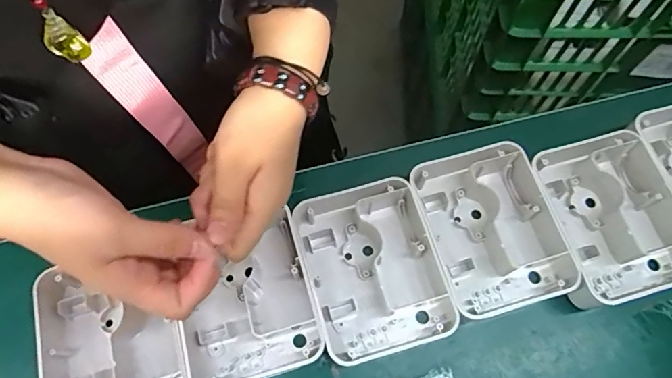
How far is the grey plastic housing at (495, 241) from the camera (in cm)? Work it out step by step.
Edge pixels: (467, 151), (525, 306)
Actual size ~ 13.5 cm
Size in pixels = sqrt((525 - 467)**2 + (306 - 151)**2) = 165 px
Focal length ~ 480 px
Distance from the camera = focal length * actual size / size in pixels = 480 * 13.5 / 165 = 39.3 cm
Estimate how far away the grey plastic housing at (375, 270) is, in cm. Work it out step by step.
Edge pixels: (347, 189), (398, 352)
Actual size ~ 13.5 cm
Size in pixels = sqrt((398 - 347)**2 + (352 - 189)**2) = 171 px
Distance from the camera = focal length * actual size / size in pixels = 480 * 13.5 / 171 = 37.9 cm
